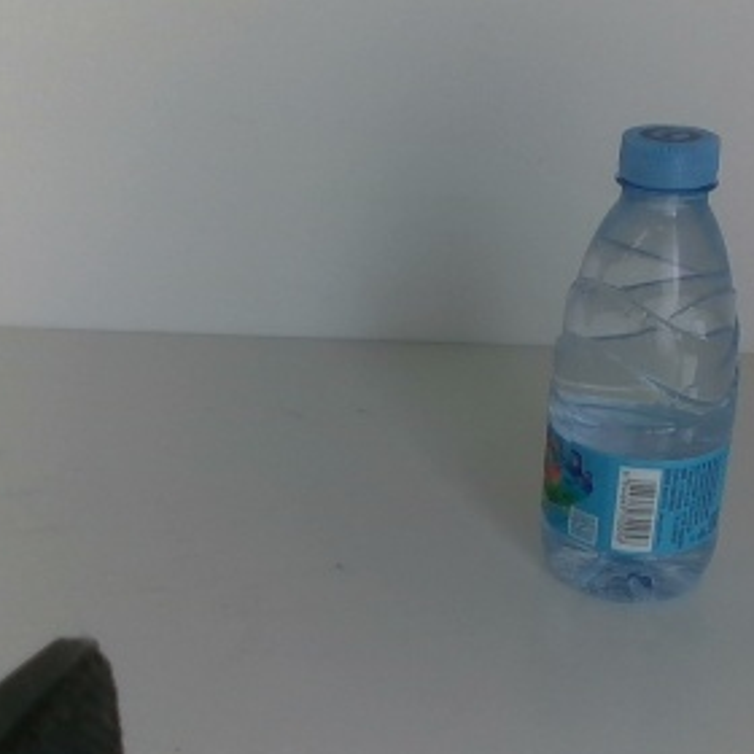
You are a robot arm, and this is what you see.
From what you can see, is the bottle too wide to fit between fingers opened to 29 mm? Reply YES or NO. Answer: YES.
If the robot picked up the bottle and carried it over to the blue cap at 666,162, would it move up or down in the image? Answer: Up.
